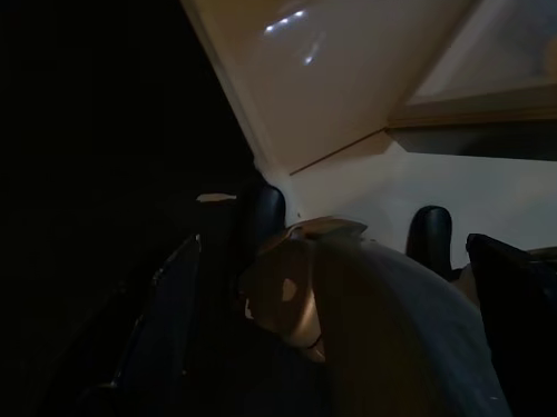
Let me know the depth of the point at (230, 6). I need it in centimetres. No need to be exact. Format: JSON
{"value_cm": 62}
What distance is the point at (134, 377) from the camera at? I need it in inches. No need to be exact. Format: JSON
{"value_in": 3}
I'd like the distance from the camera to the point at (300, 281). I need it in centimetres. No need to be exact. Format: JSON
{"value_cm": 33}
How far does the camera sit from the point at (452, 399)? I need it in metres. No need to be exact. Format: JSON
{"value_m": 0.13}
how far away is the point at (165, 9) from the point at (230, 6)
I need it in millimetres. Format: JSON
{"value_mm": 85}
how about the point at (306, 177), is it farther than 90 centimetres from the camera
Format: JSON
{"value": false}
